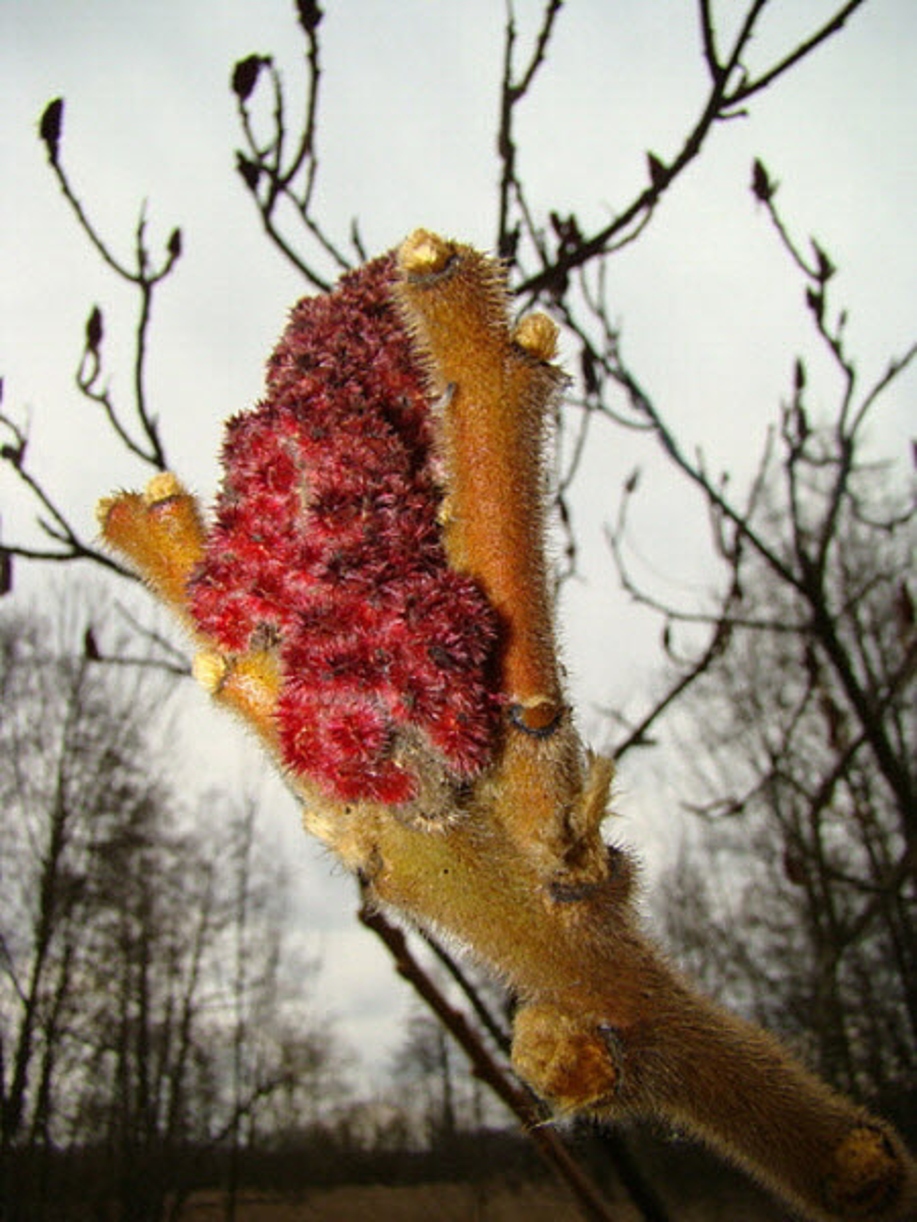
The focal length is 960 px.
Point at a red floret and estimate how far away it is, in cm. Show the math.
Location: (349, 554)
Edges: (308, 298), (390, 803)
Size in the image = √((390 − 308)² + (803 − 298)²) = 512 px
Real size ≈ 10.0 cm
Distance from the camera = focal length × real size ÷ size in the image = 960 × 10.0 ÷ 512 = 18.8 cm
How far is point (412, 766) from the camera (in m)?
0.18
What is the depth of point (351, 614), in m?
0.18
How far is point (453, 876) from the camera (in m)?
0.18
